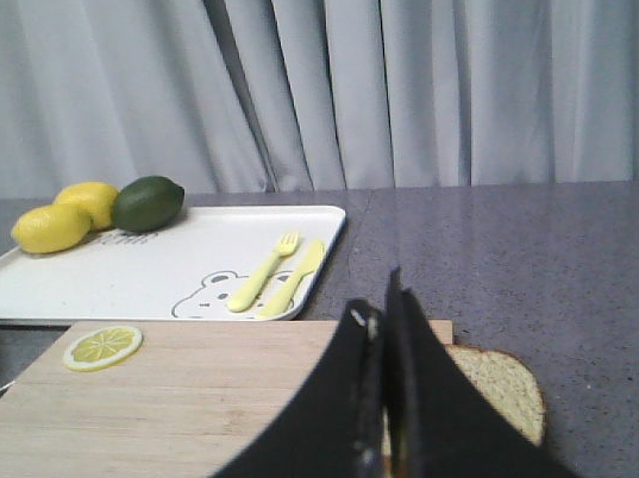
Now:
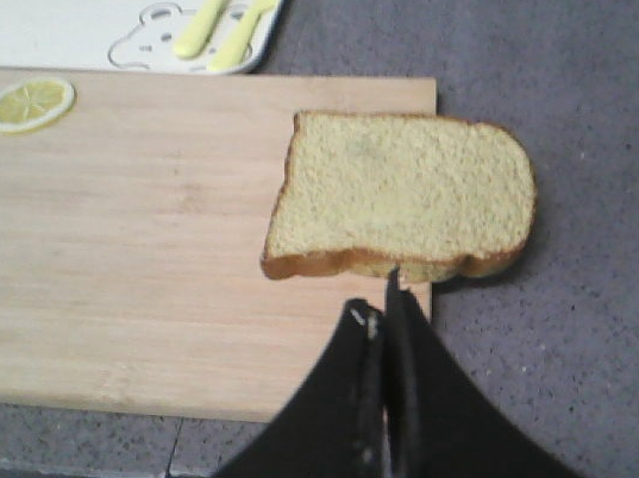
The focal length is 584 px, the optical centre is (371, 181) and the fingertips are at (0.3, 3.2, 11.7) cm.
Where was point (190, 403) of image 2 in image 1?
out of view
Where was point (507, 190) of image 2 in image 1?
[518, 407]
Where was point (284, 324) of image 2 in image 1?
out of view
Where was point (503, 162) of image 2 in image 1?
[513, 383]
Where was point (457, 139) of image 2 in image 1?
[471, 364]
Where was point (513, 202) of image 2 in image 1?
[524, 417]
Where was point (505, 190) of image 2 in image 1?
[516, 406]
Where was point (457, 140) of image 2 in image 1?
[471, 365]
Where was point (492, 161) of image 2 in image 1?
[503, 382]
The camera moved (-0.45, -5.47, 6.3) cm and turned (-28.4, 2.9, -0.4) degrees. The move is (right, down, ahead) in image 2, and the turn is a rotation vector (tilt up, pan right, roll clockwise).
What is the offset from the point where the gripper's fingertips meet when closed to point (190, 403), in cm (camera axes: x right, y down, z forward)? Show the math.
Match in image 1: out of view, so can't triangulate
Depth by eye ≈ 26.7 cm
Right of the camera = (x - centre x) × depth / focal length = (190 - 371) × 26.7 / 584 = -8.3 cm
Down from the camera = (y - centre y) × depth / focal length = (403 - 181) × 26.7 / 584 = 10.1 cm
From the fingertips = (right, down, depth) - fingertips = (-8.3, 10.1, 26.7) - (0.3, 3.2, 11.7) = (-8.6, 6.9, 15.0) cm
Would closing now pinch that exact spot? no
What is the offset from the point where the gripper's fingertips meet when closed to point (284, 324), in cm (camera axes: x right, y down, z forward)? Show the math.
Match in image 1: out of view, so can't triangulate
Depth by eye ≈ 29.2 cm
Right of the camera = (x - centre x) × depth / focal length = (284 - 371) × 29.2 / 584 = -4.4 cm
Down from the camera = (y - centre y) × depth / focal length = (324 - 181) × 29.2 / 584 = 7.1 cm
From the fingertips = (right, down, depth) - fingertips = (-4.4, 7.1, 29.2) - (0.3, 3.2, 11.7) = (-4.7, 3.9, 17.5) cm
Would closing now pinch that exact spot? no
